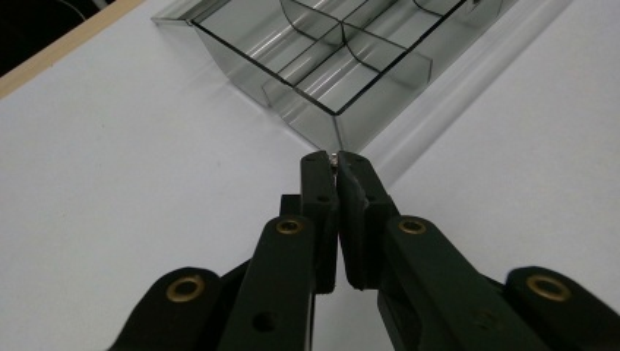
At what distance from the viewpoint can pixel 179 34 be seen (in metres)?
0.26

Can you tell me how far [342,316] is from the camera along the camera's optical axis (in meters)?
0.13

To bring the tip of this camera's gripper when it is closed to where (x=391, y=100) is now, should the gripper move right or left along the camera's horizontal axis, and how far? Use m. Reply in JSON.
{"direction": "right", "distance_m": 0.028}

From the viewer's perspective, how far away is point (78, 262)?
6.74 inches

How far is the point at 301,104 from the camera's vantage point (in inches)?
5.46

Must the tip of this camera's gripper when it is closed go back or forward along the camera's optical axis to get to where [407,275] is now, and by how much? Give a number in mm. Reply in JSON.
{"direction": "back", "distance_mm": 49}

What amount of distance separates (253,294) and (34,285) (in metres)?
0.18

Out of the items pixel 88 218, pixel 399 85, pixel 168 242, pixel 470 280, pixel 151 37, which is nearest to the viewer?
pixel 470 280

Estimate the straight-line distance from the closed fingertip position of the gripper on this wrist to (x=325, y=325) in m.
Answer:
0.06

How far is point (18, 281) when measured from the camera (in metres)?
0.17

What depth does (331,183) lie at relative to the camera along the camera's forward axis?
0.301 ft

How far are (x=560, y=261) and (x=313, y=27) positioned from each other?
0.596ft

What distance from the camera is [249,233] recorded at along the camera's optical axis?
0.16 m

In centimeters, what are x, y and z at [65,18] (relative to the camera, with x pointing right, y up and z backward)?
(-98.9, 63.7, -127.6)

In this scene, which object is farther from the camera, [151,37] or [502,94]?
[151,37]

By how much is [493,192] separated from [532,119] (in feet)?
0.15

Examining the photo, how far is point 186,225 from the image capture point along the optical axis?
167 millimetres

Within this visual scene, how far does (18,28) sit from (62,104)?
134.0 cm

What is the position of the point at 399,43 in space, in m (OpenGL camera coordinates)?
(0.057, 0.082, -0.197)

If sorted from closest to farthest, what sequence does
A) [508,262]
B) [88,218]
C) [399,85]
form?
[508,262]
[399,85]
[88,218]

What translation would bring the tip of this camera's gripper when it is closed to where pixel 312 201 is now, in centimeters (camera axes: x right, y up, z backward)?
(-1.0, 0.0, 3.1)

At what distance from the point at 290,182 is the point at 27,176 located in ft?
0.63

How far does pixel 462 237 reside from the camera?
0.433 ft

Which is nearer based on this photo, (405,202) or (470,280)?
(470,280)

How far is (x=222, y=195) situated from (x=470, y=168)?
0.12 metres

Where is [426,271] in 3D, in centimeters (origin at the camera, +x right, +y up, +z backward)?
(2.2, -1.8, -6.0)

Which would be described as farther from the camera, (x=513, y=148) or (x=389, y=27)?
(x=389, y=27)
